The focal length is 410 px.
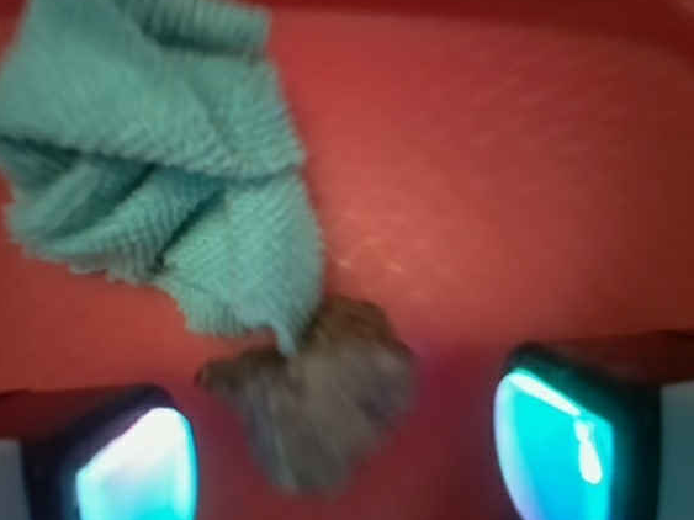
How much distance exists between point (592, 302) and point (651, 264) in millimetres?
18

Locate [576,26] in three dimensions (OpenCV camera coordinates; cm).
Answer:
(5.9, -6.0, 10.0)

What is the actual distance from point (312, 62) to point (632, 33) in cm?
8.4

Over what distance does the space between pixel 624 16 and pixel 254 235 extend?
0.356ft

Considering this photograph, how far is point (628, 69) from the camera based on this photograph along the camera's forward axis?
0.10 meters

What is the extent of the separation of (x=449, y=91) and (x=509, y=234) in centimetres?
3.8

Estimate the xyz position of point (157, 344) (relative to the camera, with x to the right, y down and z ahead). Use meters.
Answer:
(-0.045, 0.020, 0.094)

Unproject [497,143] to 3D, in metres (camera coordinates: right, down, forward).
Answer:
(0.036, -0.028, 0.098)

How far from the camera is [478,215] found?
96 millimetres

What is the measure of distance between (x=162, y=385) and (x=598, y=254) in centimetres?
10.8

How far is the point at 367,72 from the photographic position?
0.325ft

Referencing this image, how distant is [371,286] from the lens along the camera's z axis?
0.10 meters

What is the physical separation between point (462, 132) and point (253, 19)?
57 mm

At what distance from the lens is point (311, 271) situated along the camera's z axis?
0.265 feet

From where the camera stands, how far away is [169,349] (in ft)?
0.31

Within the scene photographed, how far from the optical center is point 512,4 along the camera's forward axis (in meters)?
0.10

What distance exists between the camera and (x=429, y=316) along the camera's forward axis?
0.09 meters

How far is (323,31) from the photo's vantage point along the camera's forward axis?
0.328ft
